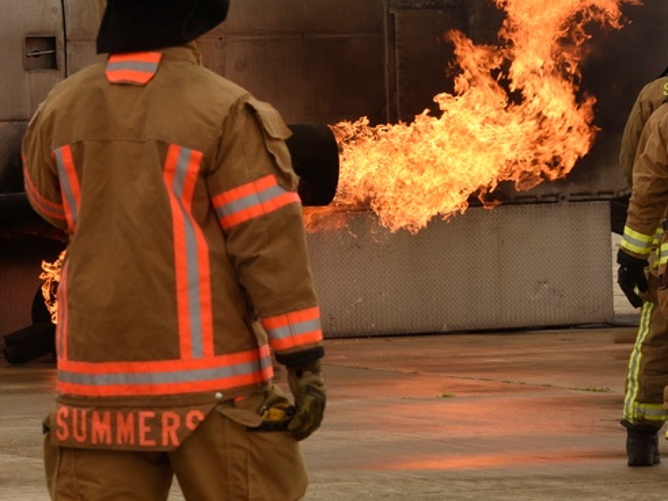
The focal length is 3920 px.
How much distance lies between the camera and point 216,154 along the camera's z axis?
9335 mm

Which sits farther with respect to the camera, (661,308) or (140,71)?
(661,308)

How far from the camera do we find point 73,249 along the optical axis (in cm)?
957

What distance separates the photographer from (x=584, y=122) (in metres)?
31.4

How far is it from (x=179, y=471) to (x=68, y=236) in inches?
30.1

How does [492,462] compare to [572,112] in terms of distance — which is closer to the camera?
[492,462]

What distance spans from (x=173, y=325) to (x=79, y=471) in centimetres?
41

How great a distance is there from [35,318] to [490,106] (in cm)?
432

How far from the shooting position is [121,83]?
31.2 ft

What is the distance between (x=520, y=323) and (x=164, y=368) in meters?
22.5

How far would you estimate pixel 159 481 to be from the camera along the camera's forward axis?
30.9 feet

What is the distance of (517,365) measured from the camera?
87.6 ft

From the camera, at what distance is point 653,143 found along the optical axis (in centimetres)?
1683

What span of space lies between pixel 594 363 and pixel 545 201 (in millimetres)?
4784

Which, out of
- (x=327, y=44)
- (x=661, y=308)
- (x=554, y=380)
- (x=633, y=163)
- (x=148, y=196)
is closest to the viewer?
(x=148, y=196)

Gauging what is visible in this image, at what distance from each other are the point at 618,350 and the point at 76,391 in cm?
1920

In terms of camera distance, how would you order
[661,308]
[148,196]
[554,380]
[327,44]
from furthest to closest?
[327,44]
[554,380]
[661,308]
[148,196]

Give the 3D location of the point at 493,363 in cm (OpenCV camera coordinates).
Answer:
(110, 78, 2711)

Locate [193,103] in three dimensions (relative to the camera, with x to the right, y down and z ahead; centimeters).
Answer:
(-34, -35, 941)

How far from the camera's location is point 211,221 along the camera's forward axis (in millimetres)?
9479

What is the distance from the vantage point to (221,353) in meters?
9.37

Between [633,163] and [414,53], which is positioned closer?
[633,163]

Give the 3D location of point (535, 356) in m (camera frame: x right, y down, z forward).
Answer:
(1.44, 0.76, 27.94)
